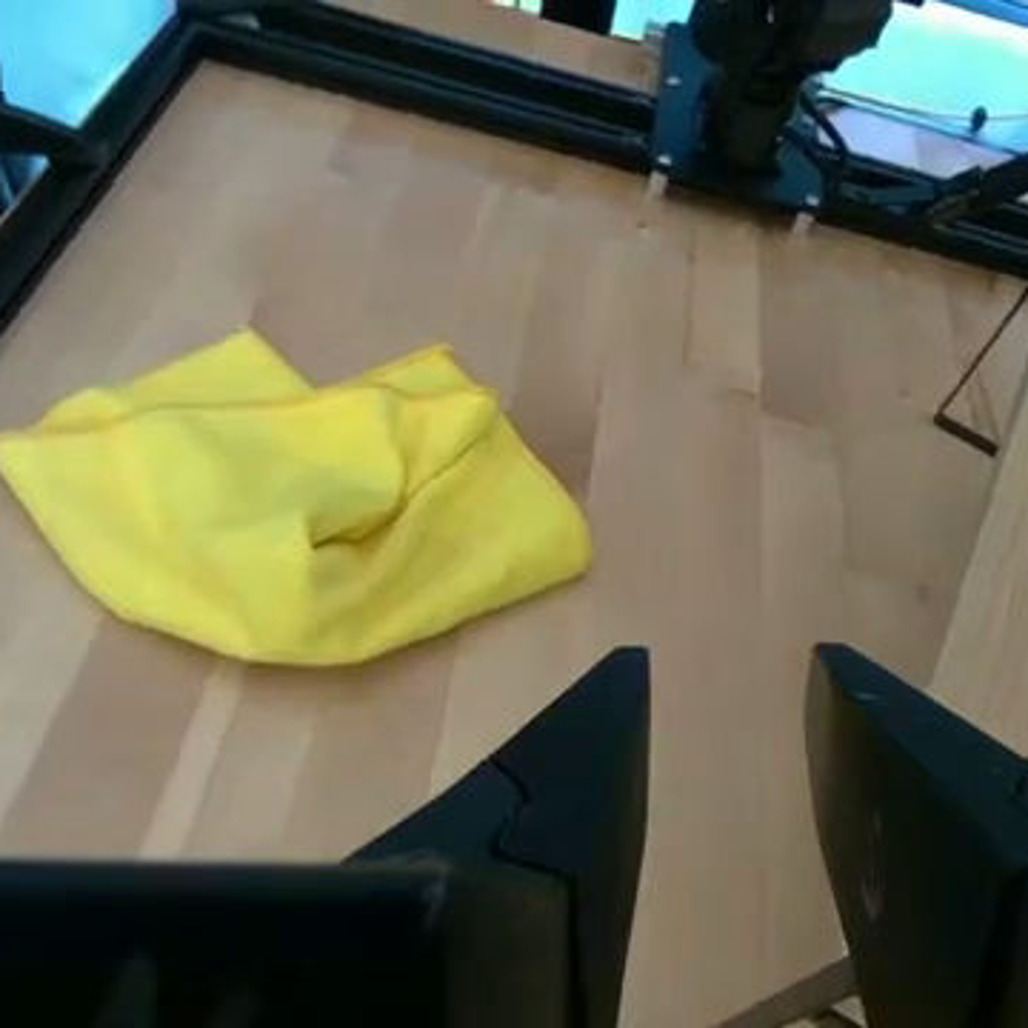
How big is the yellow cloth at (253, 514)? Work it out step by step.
True size ≈ 19.9 cm
Edges: (80, 580), (505, 420)
Apparent size = √((505 − 80)² + (580 − 420)²) = 454 px
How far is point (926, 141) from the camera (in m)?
0.777
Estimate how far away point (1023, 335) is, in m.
0.658
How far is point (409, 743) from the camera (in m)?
0.376
